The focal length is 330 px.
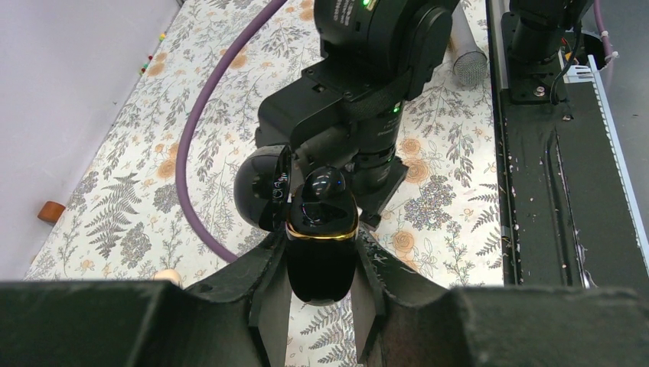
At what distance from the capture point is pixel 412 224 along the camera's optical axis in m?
0.43

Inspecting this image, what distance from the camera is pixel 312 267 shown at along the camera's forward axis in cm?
9.1

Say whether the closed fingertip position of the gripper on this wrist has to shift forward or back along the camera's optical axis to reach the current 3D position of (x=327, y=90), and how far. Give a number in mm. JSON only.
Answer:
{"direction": "forward", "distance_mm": 67}

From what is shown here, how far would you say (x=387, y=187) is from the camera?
0.32m

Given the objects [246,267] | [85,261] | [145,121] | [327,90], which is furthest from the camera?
[145,121]

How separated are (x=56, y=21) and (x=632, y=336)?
2.649 ft

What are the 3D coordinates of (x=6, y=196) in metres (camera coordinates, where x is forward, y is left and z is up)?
(0.518, 0.508, -0.016)

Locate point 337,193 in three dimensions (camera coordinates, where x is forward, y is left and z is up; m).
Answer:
(0.117, -0.004, -0.002)

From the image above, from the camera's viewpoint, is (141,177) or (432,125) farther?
(141,177)

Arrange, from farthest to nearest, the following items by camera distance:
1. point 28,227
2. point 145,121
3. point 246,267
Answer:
point 145,121 > point 28,227 > point 246,267

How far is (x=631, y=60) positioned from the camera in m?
0.47

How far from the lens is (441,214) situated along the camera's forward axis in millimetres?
424

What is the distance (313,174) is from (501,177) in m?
0.39

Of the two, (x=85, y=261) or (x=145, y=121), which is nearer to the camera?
(x=85, y=261)

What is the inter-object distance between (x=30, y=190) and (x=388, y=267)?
0.69 m

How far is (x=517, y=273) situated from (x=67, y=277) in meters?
0.64

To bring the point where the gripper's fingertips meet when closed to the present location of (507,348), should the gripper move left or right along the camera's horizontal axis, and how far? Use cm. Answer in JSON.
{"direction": "right", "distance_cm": 1.9}

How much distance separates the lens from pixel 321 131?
215 mm

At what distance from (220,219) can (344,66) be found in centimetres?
34.0

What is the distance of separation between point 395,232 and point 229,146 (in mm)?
315

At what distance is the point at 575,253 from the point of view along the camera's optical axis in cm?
36.7

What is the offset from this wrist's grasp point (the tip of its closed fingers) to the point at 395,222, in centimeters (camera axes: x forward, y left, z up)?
(28.4, -9.3, -2.9)

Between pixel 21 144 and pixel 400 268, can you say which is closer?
pixel 400 268

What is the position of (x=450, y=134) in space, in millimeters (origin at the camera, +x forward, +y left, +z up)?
(478, -181, 76)

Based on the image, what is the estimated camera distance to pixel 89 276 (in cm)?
49.9

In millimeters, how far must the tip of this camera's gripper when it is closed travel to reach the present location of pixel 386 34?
122

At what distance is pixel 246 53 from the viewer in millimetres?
676
